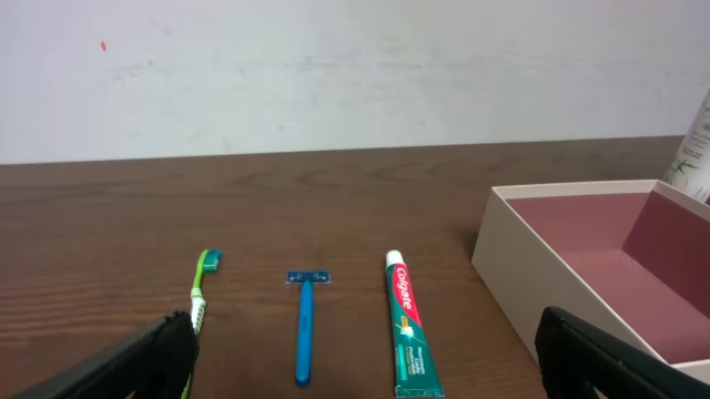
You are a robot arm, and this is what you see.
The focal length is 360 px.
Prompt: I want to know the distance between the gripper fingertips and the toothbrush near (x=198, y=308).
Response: I'd put it at 25.7 centimeters.

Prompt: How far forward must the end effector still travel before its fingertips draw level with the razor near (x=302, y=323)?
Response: 14.5 centimeters forward.

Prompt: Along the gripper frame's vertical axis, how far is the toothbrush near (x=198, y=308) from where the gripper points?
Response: You'd move 14.6 centimeters down.

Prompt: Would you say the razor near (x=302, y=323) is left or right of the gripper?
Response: From what I can see, left.

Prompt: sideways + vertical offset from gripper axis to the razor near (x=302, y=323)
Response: Move the gripper 4.5 centimeters left and 14.4 centimeters down.

